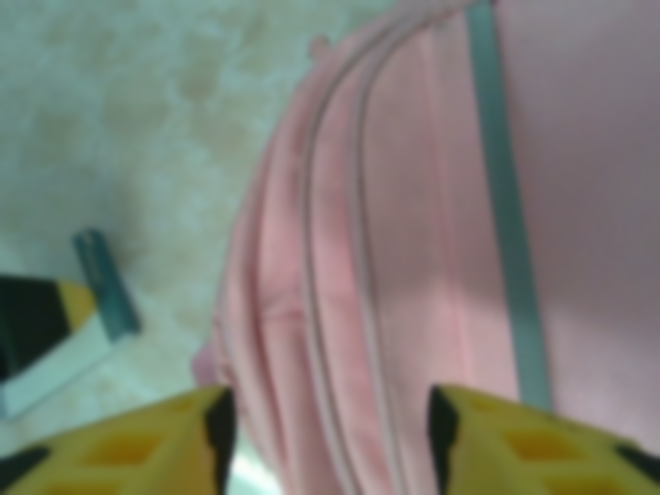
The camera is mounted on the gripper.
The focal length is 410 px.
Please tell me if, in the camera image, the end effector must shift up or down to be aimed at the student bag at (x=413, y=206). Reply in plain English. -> Camera frame says up.
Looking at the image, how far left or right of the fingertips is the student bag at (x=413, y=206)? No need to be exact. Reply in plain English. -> That's 3 centimetres right.
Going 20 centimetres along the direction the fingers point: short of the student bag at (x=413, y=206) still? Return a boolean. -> False
